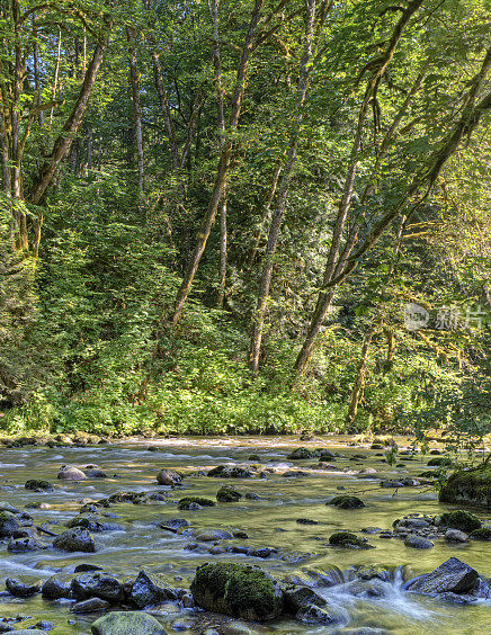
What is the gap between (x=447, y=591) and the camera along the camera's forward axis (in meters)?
5.45

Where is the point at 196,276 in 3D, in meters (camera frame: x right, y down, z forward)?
(-1.72, -1.45, 22.52)

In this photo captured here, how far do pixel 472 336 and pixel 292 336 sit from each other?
1600 cm

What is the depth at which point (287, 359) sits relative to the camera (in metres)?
20.2

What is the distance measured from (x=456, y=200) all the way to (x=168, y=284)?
10026 millimetres

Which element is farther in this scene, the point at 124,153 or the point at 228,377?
the point at 124,153

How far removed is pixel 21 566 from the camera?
224 inches

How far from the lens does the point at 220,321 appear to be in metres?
20.7

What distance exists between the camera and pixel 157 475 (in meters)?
10.8

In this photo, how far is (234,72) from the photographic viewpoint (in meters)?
20.0

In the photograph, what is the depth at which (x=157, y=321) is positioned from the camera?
1874 centimetres

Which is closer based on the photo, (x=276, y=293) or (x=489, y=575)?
(x=489, y=575)

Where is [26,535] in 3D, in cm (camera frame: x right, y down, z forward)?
(-225, 223, 659)

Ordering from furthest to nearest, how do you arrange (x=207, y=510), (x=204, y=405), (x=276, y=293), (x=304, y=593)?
(x=276, y=293) → (x=204, y=405) → (x=207, y=510) → (x=304, y=593)

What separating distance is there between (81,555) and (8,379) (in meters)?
9.32

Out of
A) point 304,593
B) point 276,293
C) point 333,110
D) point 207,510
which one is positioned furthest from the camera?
point 276,293

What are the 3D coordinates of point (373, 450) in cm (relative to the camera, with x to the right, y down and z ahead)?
(318, 332, 1583)

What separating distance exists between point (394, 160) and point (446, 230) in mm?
10264

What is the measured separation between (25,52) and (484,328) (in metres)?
16.1

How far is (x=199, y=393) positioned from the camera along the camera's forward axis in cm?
1756

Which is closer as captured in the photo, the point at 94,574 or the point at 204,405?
the point at 94,574

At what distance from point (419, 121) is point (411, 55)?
5924 mm

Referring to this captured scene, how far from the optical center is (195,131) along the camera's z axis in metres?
26.0
